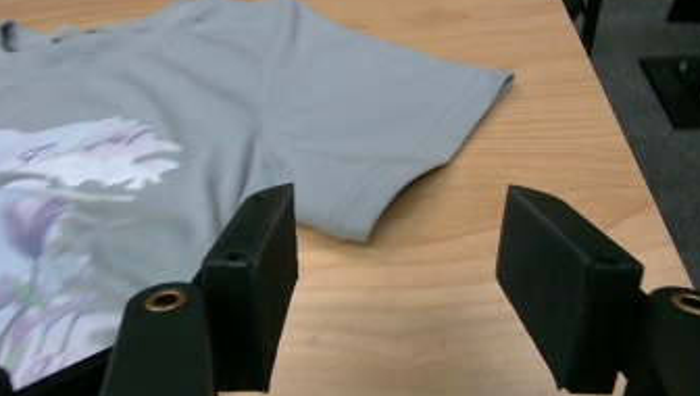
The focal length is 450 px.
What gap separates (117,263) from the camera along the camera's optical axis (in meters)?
0.181

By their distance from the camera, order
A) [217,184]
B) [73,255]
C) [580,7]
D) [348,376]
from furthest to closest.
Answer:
[580,7] → [217,184] → [73,255] → [348,376]

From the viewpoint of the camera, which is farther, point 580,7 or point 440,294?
point 580,7

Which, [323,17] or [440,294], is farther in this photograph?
[323,17]

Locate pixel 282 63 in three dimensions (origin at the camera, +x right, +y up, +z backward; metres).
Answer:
(-0.043, 0.085, -0.288)

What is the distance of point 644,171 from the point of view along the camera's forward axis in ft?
3.354

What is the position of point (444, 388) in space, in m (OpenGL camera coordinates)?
(0.031, -0.062, -0.145)

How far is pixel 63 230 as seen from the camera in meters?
0.189

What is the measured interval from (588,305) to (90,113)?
0.949 feet

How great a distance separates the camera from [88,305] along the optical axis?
0.567 ft

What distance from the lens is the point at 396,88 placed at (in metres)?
0.254

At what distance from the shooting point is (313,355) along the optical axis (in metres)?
0.159

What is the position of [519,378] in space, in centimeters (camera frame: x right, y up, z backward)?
(5.5, -5.8, -14.4)

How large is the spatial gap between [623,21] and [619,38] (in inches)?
4.22

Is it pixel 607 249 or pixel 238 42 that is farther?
pixel 238 42

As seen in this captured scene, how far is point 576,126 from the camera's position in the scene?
0.216 meters

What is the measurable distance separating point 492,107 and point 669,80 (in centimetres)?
125.6

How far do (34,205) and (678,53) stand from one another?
1.590 meters

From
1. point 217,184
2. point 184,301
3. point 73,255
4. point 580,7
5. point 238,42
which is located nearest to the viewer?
point 184,301

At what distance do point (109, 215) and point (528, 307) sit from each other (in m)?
0.188

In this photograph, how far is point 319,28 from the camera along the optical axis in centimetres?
30.9

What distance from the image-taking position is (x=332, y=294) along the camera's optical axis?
174 mm
